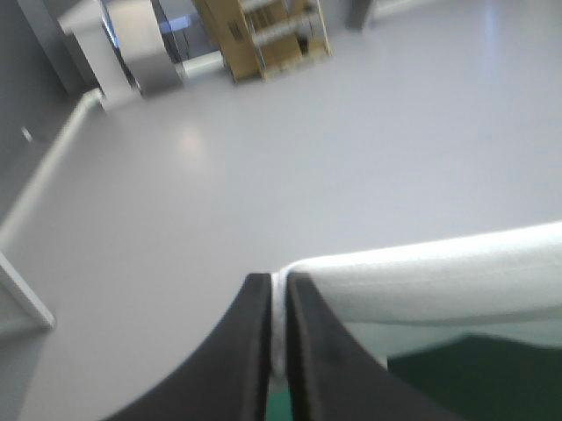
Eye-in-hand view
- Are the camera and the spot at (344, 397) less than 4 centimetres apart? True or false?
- False.
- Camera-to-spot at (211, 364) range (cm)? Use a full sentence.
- The spot at (211, 364) is at a depth of 7.4 centimetres.
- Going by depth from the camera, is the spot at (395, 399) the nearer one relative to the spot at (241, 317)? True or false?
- True.
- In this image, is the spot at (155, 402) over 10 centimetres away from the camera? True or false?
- False.
